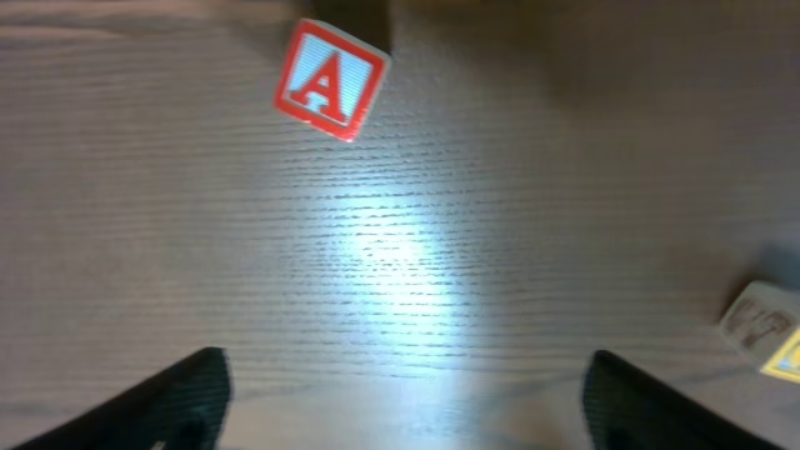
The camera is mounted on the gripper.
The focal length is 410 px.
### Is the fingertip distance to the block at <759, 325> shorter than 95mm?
No

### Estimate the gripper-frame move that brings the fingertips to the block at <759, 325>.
162mm right, then 48mm down, then 73mm forward

